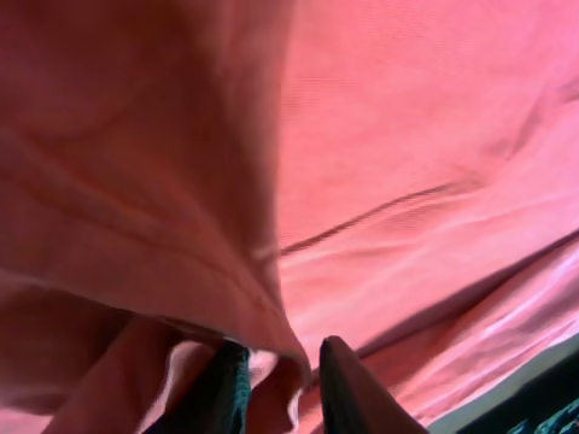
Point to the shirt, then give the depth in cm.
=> (x=439, y=144), 13.6 cm
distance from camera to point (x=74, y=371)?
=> 10.9 cm.
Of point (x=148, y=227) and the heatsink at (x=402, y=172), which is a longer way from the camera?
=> I'd need a view that shows the heatsink, and this one doesn't.
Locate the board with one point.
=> This photo doesn't show any board.
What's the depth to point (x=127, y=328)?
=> 10.9 cm or so.
